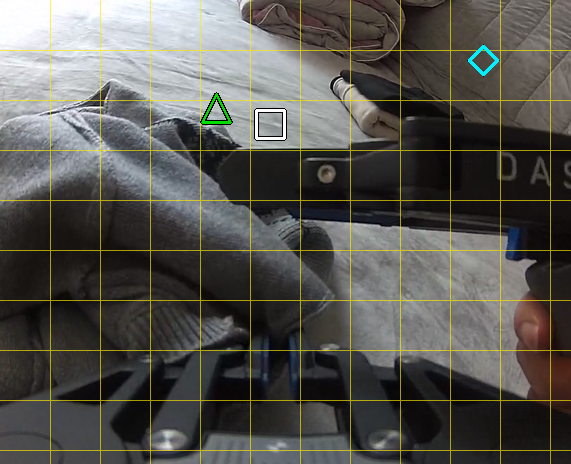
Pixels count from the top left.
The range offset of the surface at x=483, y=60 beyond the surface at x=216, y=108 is 47.8 centimeters.
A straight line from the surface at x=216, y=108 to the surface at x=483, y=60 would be 87.5 centimeters long.
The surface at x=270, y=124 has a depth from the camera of 42.9 centimeters.
